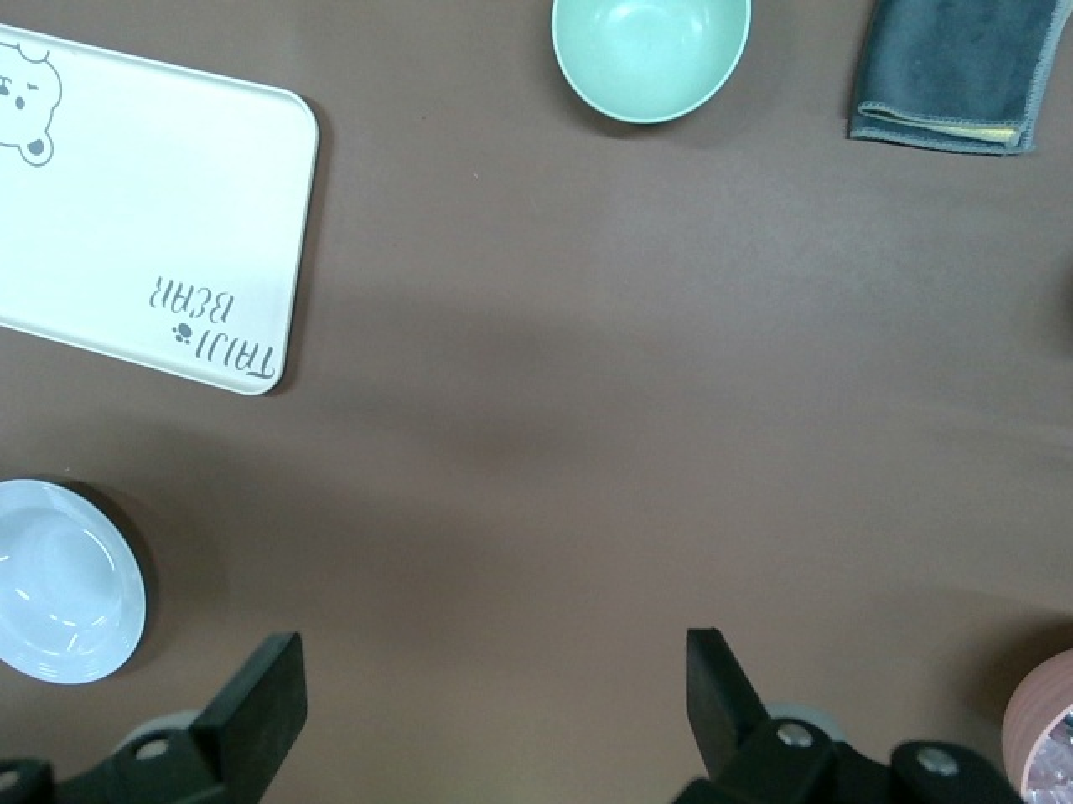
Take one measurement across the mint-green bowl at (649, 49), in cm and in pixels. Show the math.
Physical size ~ 12.5 cm
Opposite edges: (557, 61), (738, 61)
Size in the image = 738 - 557 = 181 px
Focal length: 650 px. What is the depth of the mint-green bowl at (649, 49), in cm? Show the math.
Depth = focal length * physical size / size in the image = 650 * 12.5 / 181 = 44.9 cm
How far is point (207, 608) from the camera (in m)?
0.66
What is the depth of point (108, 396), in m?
0.63
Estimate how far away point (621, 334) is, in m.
0.54
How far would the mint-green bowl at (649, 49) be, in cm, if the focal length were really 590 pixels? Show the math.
Depth = focal length * physical size / size in the image = 590 * 12.5 / 181 = 40.7 cm
